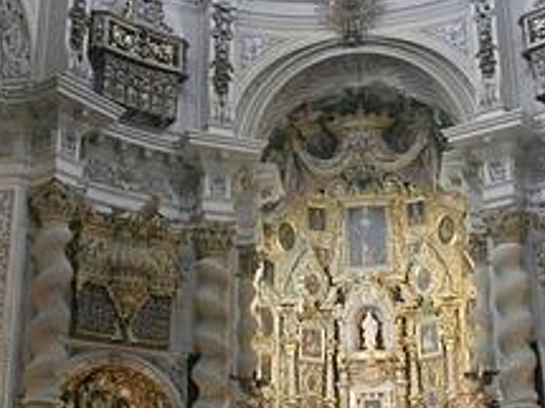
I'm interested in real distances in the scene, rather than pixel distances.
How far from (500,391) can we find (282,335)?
5.23 metres

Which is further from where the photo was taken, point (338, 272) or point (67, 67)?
point (338, 272)

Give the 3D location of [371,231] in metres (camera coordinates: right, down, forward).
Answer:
(1.95, 0.55, 20.20)

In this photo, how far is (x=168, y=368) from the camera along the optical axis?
1556cm

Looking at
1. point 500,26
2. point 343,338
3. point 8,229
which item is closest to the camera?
point 8,229

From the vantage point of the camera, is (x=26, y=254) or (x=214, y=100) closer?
(x=26, y=254)

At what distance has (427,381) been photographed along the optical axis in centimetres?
1945

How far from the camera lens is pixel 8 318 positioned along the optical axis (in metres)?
13.9

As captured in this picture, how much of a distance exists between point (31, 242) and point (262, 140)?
439 centimetres

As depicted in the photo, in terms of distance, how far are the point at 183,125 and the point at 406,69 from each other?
409cm

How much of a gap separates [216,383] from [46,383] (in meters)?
2.77

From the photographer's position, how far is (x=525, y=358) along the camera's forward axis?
15.5 metres

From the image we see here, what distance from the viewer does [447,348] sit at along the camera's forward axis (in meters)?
19.2

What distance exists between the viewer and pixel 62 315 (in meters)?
14.2

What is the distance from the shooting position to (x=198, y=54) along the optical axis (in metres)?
17.3

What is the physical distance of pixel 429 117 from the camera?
18961 millimetres

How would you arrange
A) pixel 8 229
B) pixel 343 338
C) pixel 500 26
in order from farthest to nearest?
pixel 343 338 → pixel 500 26 → pixel 8 229

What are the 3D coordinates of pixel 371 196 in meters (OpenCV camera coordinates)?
(1.94, -0.15, 20.10)

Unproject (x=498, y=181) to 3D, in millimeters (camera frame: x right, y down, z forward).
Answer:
(3615, -366, 16361)

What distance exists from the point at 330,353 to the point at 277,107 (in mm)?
5096

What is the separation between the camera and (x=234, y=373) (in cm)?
1596

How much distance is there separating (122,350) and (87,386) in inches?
28.8
